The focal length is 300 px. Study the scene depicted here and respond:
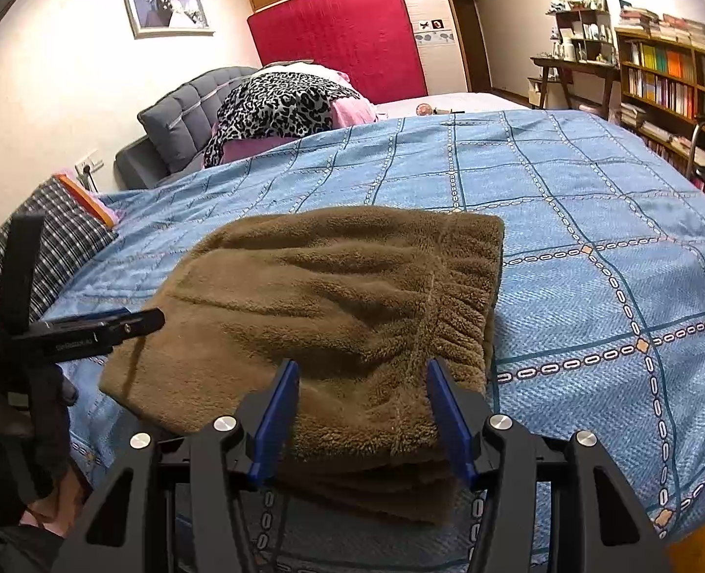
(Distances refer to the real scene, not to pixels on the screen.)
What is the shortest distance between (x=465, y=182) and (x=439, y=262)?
312 millimetres

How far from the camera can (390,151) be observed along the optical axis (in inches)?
23.22

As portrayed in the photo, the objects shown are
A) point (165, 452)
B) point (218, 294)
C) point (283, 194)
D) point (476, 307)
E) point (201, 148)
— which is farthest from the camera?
point (201, 148)

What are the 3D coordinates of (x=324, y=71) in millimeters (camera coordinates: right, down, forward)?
(-208, -1501, 1710)

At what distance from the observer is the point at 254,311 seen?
0.185 m

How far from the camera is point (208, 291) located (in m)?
0.217

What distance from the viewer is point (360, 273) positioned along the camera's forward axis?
0.590ft

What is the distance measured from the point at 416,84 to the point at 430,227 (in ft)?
11.462

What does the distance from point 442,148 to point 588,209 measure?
0.328 meters

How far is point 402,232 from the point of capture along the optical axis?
0.189 m

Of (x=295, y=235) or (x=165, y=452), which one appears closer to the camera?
(x=165, y=452)

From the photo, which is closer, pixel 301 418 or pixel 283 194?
pixel 301 418

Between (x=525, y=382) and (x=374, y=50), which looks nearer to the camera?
(x=525, y=382)

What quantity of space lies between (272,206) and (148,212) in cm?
56.0

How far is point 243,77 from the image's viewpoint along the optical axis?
2001 mm

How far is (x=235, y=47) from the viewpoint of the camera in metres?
2.217

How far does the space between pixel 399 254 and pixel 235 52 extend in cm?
338.5

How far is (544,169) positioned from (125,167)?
5.529 feet

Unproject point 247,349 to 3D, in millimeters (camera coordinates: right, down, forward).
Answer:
(-61, 36, 165)

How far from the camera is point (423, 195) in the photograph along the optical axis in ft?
1.352

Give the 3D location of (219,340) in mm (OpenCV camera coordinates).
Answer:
(-84, 34, 176)

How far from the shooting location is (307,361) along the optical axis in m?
0.151

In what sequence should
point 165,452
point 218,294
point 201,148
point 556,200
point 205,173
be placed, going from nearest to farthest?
point 165,452 → point 218,294 → point 556,200 → point 205,173 → point 201,148
